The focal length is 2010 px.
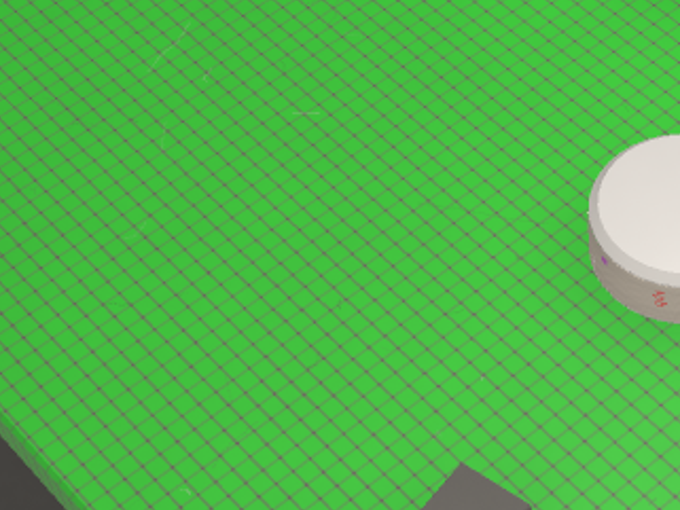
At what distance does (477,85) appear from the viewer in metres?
0.96

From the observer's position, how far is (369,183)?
92.8 centimetres

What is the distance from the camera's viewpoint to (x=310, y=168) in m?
0.94

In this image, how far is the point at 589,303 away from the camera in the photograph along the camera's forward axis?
2.869 ft
